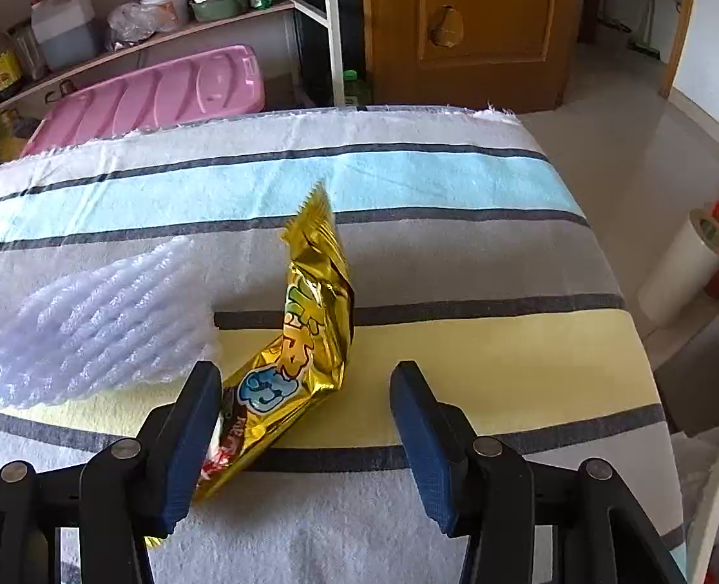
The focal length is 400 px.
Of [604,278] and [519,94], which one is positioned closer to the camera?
[604,278]

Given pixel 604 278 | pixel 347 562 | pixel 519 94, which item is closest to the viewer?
pixel 347 562

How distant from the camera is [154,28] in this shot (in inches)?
27.84

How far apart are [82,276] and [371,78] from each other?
97.6 cm

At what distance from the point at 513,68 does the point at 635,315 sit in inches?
31.57

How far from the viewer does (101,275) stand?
0.109 meters

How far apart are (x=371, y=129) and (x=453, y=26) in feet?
3.028

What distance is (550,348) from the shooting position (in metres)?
0.135

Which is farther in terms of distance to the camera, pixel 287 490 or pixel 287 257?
pixel 287 257

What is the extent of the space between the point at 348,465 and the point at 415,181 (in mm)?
132

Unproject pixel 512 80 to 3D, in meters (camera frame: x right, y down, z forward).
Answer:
(0.509, -0.655, 1.065)

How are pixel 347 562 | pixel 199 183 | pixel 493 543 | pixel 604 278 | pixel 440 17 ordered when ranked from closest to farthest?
pixel 493 543 < pixel 347 562 < pixel 604 278 < pixel 199 183 < pixel 440 17

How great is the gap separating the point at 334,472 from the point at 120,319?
0.080m

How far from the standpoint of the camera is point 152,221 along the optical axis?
0.172m

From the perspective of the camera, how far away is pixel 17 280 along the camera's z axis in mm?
148

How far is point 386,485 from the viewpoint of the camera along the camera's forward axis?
0.353 feet

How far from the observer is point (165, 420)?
0.083 metres

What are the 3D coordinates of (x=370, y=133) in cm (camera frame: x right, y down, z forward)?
(0.8, -8.8, 21.0)

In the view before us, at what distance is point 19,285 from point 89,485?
15.5 centimetres

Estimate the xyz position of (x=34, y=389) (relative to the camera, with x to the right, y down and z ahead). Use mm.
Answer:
(-106, 35, 96)

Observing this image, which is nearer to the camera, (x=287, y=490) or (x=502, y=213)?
(x=287, y=490)

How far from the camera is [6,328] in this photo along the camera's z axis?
0.311ft

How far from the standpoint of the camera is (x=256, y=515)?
0.101 meters
